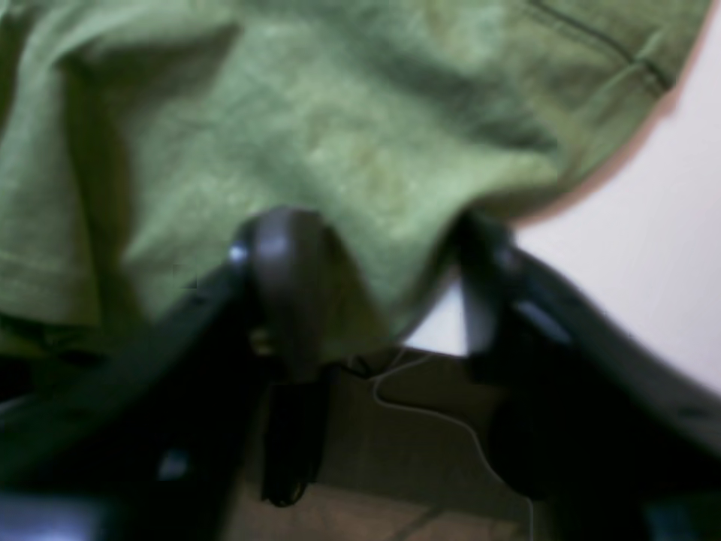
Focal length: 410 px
how far between the surface at column 584, row 28 and the t-shirt at column 283, row 113
Give it in centimeters.

8.9 centimetres

Estimate how far from the lens the t-shirt at column 283, row 113 is. Give it in centimeters.

12.7 centimetres

I want to know how far the surface at column 668, row 80 is from the camera. Give it in centimeters.

10.8 centimetres

If I'm looking through this camera, how far away is the surface at column 109, row 294 in centimeters?

12.9 centimetres

How far is the surface at column 451, row 52 from me, looking through this camera in centimeters?

11.4 centimetres

Estimate how far from the lens the surface at column 584, row 28 is. Give it in centimeters.

10.9 centimetres

